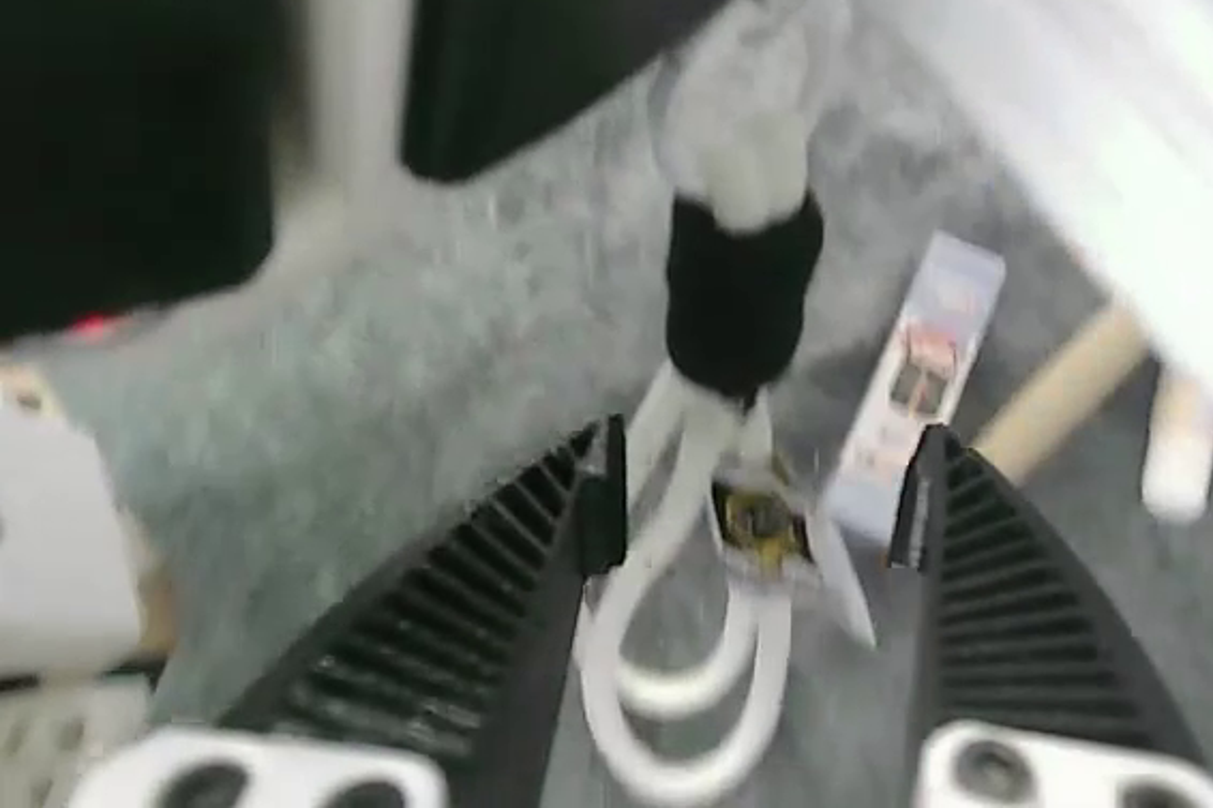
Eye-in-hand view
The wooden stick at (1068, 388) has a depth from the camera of 190 mm.
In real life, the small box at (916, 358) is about 63 mm long.
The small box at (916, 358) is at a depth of 184 mm.
